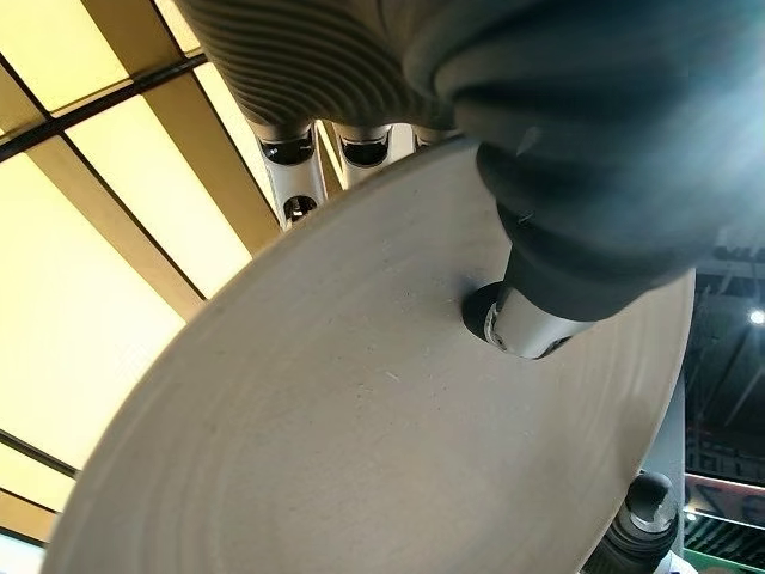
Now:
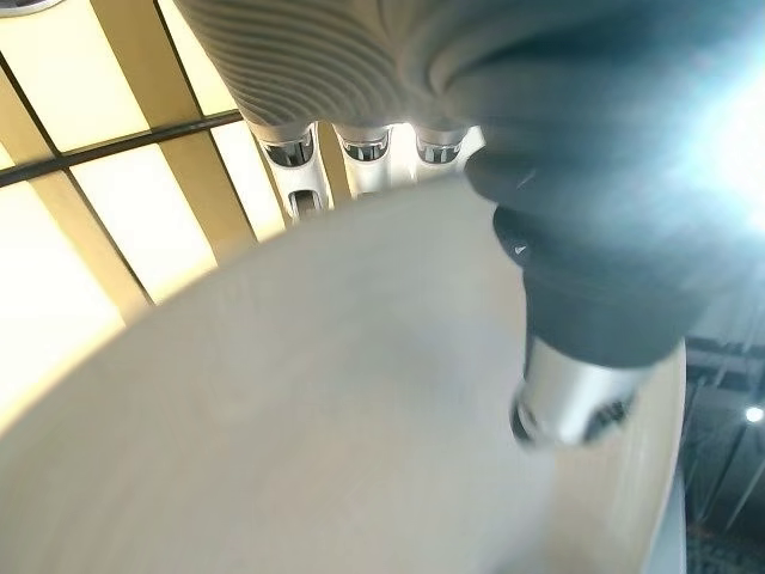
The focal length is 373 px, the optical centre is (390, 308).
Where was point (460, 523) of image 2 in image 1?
[485, 431]
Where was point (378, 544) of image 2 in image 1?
[423, 450]
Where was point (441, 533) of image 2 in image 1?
[470, 440]
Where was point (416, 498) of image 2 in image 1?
[450, 415]
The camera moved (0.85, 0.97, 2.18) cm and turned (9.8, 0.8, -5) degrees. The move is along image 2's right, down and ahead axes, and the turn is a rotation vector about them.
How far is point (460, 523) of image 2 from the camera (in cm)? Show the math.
Match in image 1: (485, 431)
Lens distortion: small
With the camera's turn undone = (485, 431) rotated by (-9.8, -0.8, 5) degrees = (472, 515)
Parallax in x = 472 - 460 = 12 px
Pixels from centre = 472 - 390 = 82 px
Depth = (focal length * move right - pixels from centre * move ahead) / parallax = (373 * 0.85 - 82 * 2.18) / 12 = (317.05 - 178.76) / 12 = 138.29 / 12 = 11.5 cm
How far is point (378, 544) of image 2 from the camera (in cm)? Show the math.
Match in image 1: (423, 450)
Lens distortion: small
With the camera's turn undone = (423, 450) rotated by (-9.8, -0.8, 5) degrees = (404, 531)
Parallax in x = 404 - 378 = 26 px
Pixels from centre = 404 - 390 = 14 px
Depth = (focal length * move right - pixels from centre * move ahead) / parallax = (373 * 0.85 - 14 * 2.18) / 26 = (317.05 - 30.52) / 26 = 286.53 / 26 = 11.0 cm
